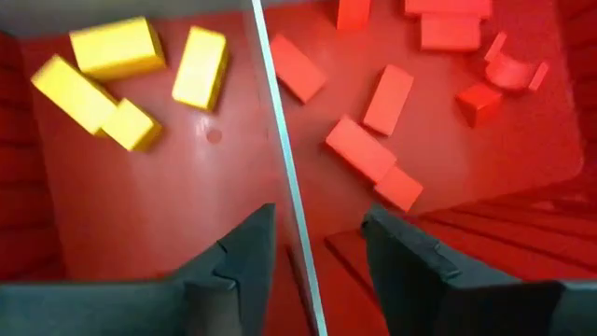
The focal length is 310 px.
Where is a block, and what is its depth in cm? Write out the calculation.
Location: (117, 48)
Opposite edges: (76, 59), (158, 41)
Size in the image = sqrt((158 - 76)^2 + (59 - 41)^2) = 84 px
True size ≈ 6.3 cm
Depth = focal length * true size / size in the image = 310 * 6.3 / 84 = 23.2 cm
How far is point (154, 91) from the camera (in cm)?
27.3
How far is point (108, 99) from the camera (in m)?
0.24
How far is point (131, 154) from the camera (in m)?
0.27
